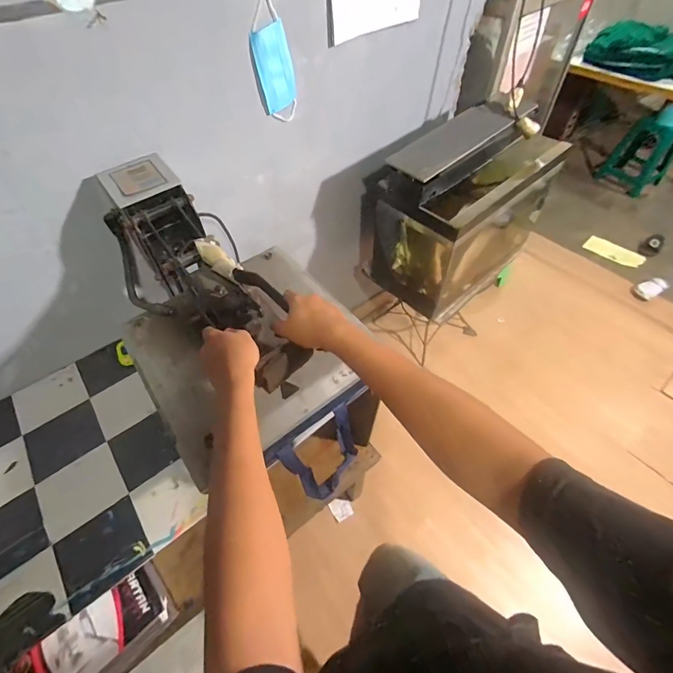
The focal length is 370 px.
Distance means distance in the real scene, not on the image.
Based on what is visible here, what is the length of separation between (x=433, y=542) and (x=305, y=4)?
5.716 ft

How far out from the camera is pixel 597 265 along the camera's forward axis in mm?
2419

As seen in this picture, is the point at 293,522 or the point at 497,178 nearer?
the point at 293,522

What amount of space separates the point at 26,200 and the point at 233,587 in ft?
2.78

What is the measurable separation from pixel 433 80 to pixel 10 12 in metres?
1.18

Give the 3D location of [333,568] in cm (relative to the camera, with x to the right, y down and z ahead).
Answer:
(-1.6, 81.0, 133.6)

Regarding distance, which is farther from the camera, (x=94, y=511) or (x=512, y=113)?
(x=512, y=113)

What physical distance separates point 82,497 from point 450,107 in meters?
1.69

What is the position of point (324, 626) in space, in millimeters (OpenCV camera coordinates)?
(-44, 927, 1231)

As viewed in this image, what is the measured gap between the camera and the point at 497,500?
353 mm

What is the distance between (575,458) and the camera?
66.34 inches

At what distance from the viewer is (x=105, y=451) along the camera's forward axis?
0.74 m

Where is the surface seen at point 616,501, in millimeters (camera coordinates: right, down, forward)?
(211, 124, 294)

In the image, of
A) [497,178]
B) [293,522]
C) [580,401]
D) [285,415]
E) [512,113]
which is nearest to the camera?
[285,415]

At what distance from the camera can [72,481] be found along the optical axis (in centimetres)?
71.4

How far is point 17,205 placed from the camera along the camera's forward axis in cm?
71.3

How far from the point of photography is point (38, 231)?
75.6 cm

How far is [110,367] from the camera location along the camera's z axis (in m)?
0.89

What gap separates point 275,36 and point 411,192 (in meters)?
0.52

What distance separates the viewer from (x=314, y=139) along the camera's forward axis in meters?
1.03

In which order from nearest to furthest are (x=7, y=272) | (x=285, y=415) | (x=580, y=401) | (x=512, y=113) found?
(x=285, y=415) < (x=7, y=272) < (x=512, y=113) < (x=580, y=401)

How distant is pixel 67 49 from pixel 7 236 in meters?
0.39

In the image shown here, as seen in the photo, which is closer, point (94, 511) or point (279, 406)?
point (279, 406)
